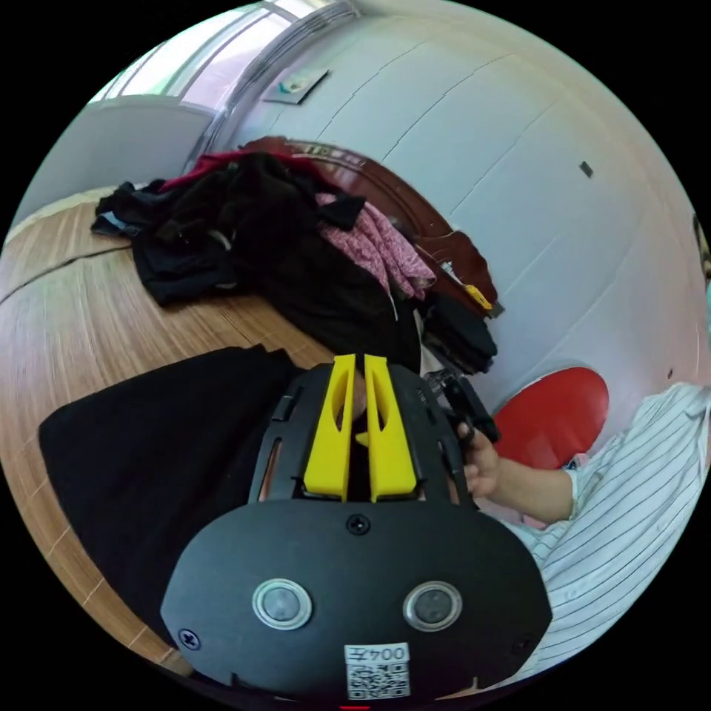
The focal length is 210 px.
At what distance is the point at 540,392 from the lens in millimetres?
1078

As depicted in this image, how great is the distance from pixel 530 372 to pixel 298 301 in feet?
5.035

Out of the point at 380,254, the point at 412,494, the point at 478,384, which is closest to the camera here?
the point at 412,494

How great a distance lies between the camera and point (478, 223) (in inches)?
36.97

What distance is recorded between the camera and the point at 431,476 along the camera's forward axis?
0.063 metres

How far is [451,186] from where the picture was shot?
2.933 feet

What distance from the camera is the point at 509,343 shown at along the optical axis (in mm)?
1175

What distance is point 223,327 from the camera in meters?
0.371

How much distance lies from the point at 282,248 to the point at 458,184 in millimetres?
1151

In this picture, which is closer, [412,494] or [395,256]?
[412,494]

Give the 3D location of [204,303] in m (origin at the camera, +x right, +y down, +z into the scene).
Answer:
(-0.341, -0.129, 0.374)

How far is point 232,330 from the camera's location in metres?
0.382

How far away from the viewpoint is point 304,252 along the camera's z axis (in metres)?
0.497

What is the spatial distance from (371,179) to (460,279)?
81.5cm

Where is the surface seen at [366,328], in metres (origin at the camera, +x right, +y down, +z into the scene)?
(0.019, -0.091, 0.560)

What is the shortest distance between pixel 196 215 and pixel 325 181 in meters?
0.446

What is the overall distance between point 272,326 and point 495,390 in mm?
1535

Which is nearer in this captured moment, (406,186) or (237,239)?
(237,239)

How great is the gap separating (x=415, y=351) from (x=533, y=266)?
988 mm

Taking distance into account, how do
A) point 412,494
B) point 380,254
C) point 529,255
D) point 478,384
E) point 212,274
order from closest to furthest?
point 412,494, point 212,274, point 380,254, point 529,255, point 478,384

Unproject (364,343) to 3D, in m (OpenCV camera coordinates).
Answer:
(0.014, -0.050, 0.544)

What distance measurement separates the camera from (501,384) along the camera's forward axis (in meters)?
1.316

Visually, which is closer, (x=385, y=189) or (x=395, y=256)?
(x=395, y=256)
